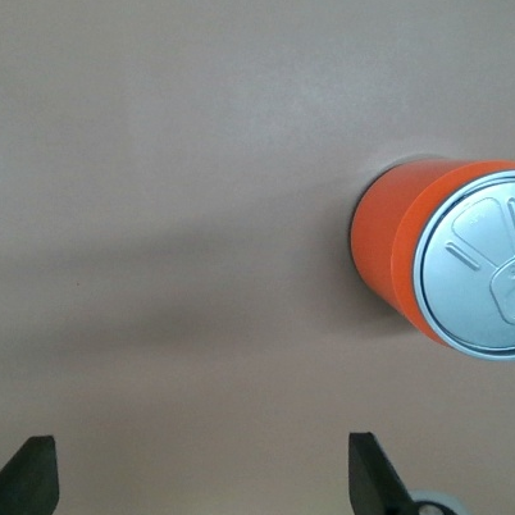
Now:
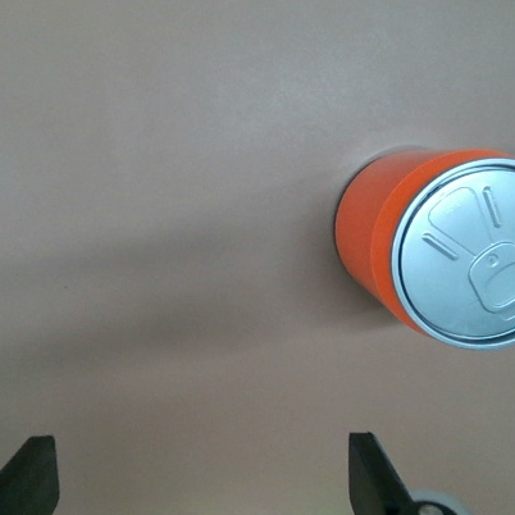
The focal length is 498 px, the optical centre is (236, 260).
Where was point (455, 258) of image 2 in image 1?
[477, 268]
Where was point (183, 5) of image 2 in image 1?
[207, 6]
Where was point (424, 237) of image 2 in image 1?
[447, 247]
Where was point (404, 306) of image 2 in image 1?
[424, 315]
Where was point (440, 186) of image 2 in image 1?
[464, 196]
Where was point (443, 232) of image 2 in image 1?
[466, 242]
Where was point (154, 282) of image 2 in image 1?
[167, 282]
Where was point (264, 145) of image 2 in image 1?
[283, 148]
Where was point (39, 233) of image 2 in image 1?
[53, 229]
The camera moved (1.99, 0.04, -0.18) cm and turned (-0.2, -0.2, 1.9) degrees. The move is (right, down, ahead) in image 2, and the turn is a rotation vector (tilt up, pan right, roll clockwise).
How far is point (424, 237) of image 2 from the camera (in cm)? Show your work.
Same point in image 1: (447, 247)
Lens distortion: small
With the camera's turn undone = (447, 247) rotated by (0.2, 0.2, -1.9) degrees = (449, 238)
Disparity in x = 449 - 424 = 25 px
Pixels from centre = 449 - 236 = 213 px
Depth = (focal length × move right - pixels from centre × move ahead) / disparity = (498 × 1.99 - 213 × (-0.18)) / 25 = (991.02 - (-38.34)) / 25 = 1029.36 / 25 = 41.2 cm
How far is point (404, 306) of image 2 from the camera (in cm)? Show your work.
Same point in image 1: (424, 315)
Lens distortion: small
With the camera's turn undone = (424, 315) rotated by (0.2, 0.2, -1.9) degrees = (428, 307)
Disparity in x = 428 - 404 = 24 px
Pixels from centre = 428 - 236 = 192 px
Depth = (focal length × move right - pixels from centre × move ahead) / disparity = (498 × 1.99 - 192 × (-0.18)) / 24 = (991.02 - (-34.56)) / 24 = 1025.58 / 24 = 42.7 cm
